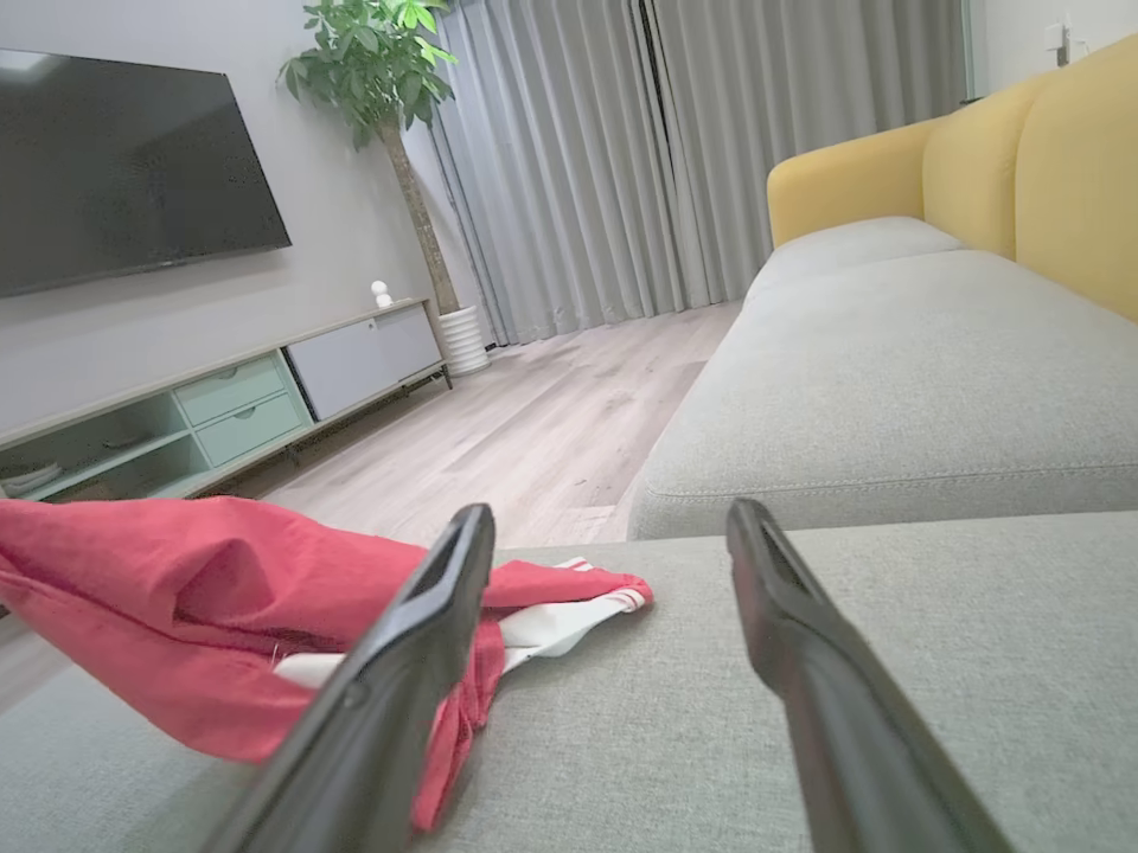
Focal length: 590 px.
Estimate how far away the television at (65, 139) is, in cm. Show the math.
Physical size ≈ 74.8 cm
Edges: (50, 54), (90, 279)
Size in the image = √((90 − 50)² + (279 − 54)²) = 229 px
Depth = focal length × physical size / size in the image = 590 × 74.8 / 229 = 192.7 cm
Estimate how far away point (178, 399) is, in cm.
186.3
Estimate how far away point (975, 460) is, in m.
0.474
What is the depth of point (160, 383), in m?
1.816
